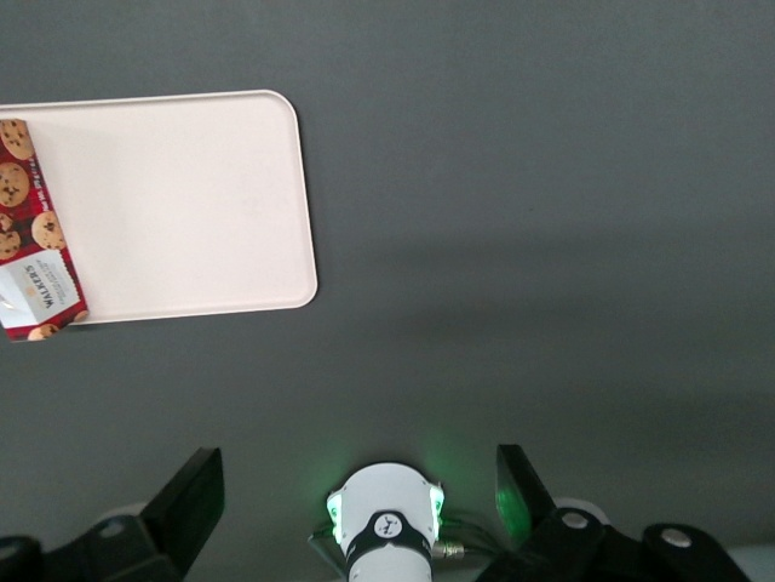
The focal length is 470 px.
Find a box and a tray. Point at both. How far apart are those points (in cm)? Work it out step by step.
Box: pixel (29, 229), depth: about 53.2 cm
Tray: pixel (182, 206), depth: about 57.8 cm
Gap in the image plane: about 15.8 cm
Depth gap = 57.8 - 53.2 = 4.6 cm
Total distance = sqrt(gap in the image plane^2 + depth gap^2) = sqrt(15.8^2 + 4.6^2) = 16.5 cm
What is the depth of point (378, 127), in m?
0.549
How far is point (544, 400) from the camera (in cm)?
68.3
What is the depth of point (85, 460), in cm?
69.8
